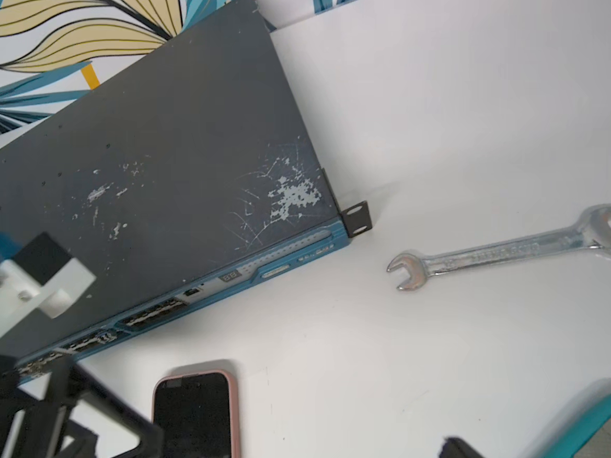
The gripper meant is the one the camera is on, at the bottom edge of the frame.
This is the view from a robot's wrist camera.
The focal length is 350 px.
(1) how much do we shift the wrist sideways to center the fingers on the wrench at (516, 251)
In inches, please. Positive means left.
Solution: -6.7
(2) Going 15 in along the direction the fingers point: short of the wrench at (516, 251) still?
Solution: no
